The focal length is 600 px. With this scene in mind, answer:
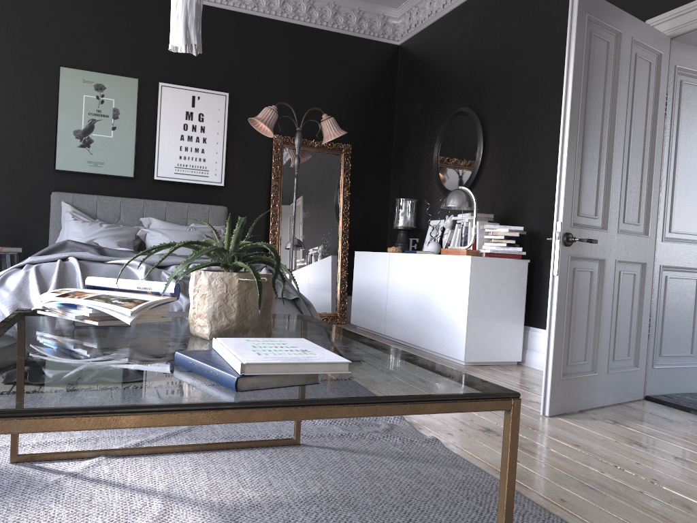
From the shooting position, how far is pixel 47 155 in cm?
622

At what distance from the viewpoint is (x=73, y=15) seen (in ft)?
20.5

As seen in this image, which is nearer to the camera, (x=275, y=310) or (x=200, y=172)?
(x=275, y=310)

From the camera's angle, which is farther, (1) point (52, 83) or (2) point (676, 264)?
(1) point (52, 83)

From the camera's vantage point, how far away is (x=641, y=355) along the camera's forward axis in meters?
3.91

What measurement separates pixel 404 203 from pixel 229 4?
299cm

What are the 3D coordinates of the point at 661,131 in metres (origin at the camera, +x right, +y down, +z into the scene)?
(2.03, -0.92, 3.90)

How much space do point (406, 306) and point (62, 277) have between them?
9.93 feet

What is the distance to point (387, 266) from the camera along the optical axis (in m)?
6.15

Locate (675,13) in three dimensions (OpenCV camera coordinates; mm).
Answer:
(2083, -1657, 3844)

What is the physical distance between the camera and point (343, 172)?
736 centimetres

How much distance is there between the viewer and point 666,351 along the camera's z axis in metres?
4.13

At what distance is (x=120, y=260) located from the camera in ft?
13.7

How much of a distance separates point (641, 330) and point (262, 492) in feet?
9.45

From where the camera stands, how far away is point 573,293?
344 cm

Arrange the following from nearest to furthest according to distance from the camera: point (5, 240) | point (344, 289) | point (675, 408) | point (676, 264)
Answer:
point (675, 408) < point (676, 264) < point (5, 240) < point (344, 289)

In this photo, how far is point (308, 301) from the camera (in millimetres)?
4610

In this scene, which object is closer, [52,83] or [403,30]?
[52,83]

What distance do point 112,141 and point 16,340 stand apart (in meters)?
5.41

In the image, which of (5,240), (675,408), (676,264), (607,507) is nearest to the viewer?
(607,507)

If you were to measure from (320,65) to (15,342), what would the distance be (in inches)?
252

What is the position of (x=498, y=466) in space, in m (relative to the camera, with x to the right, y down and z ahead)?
(0.62, 0.79, 2.49)

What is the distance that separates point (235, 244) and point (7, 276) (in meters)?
2.94
